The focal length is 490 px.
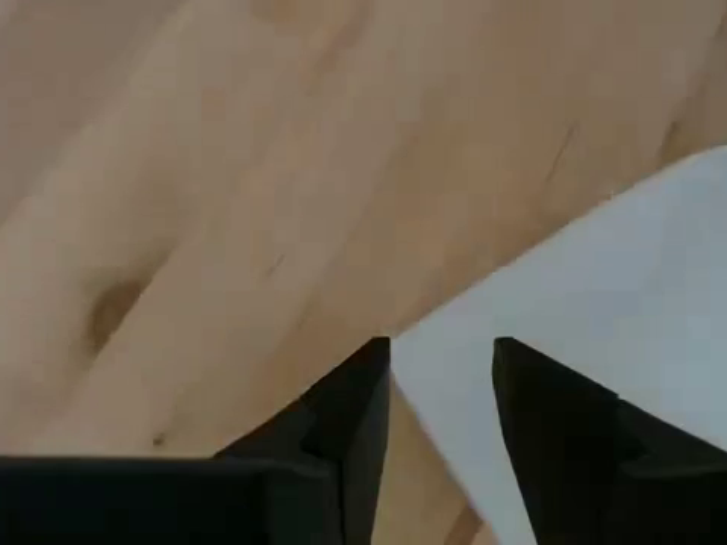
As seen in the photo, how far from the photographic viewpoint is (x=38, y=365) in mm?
146

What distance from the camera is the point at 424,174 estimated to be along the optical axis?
17.2 centimetres

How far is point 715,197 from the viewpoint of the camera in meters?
0.187

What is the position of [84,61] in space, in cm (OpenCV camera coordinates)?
(-8.8, -6.6, 16.1)

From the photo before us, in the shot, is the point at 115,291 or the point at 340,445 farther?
the point at 115,291

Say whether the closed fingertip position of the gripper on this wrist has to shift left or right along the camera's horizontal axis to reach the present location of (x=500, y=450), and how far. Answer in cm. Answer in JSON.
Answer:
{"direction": "right", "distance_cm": 2.8}

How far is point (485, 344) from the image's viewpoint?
0.165 metres

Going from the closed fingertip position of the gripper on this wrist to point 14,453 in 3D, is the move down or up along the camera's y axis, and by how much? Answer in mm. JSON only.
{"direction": "down", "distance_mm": 30}

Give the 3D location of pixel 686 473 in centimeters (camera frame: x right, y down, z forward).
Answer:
(3.1, 1.9, 4.4)

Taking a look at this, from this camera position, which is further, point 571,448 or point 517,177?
point 517,177

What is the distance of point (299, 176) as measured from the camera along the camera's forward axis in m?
0.165

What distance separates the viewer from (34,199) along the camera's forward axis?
0.501 ft

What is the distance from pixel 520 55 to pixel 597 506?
17.0 cm

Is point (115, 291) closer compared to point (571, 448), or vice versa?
point (571, 448)

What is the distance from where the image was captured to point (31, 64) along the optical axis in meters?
0.158

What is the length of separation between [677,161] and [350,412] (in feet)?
0.609

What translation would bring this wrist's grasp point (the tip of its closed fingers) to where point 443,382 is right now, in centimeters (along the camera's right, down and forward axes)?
(0.8, 1.6, 5.3)

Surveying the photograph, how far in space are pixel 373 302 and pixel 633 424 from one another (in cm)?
10.5

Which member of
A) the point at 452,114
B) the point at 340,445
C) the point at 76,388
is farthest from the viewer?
the point at 452,114

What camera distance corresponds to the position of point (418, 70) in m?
0.177

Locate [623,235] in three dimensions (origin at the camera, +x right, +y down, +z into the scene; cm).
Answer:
(9.9, -1.4, 17.9)

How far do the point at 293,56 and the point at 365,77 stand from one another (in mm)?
26

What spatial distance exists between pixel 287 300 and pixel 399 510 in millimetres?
76

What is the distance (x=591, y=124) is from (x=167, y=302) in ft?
0.542

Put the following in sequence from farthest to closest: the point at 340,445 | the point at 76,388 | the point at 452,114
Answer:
the point at 452,114
the point at 76,388
the point at 340,445

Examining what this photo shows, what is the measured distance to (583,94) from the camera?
186 mm

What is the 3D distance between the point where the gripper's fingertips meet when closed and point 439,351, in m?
0.056
